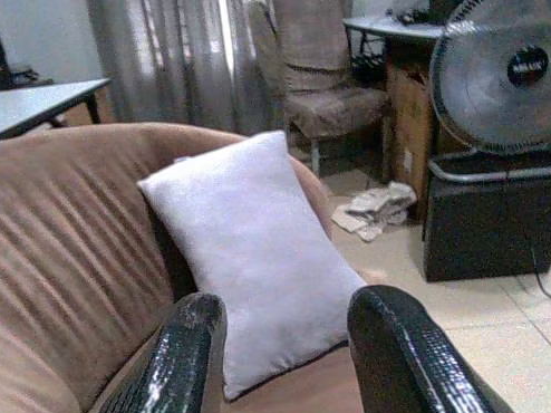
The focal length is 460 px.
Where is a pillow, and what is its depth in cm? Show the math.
Position in the image: (238, 214)
Opposite edges: (216, 150), (304, 362)
Size in the image = sqrt((304 - 216)**2 + (362 - 150)**2) = 230 px
Physical size ~ 38.1 cm
Distance from the camera = focal length * physical size / size in the image = 460 * 38.1 / 230 = 76.2 cm
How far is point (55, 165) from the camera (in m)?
0.730
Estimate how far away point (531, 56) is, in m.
1.170
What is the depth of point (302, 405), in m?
0.618
